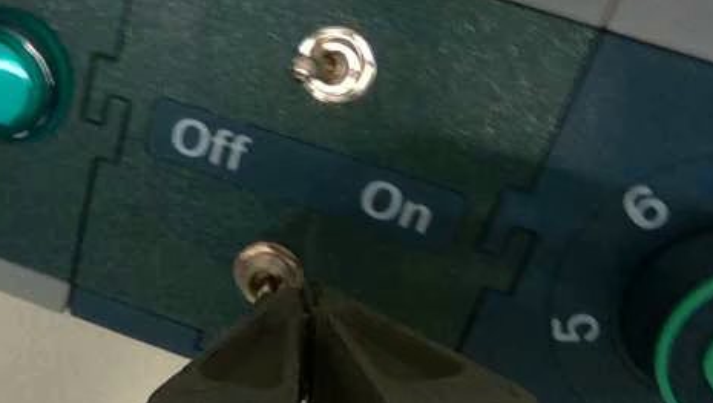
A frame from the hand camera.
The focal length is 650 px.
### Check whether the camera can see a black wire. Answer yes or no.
no

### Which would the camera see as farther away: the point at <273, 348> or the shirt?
not in the image

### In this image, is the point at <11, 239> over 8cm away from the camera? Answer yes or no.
yes

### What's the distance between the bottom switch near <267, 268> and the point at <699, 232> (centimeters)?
9.7

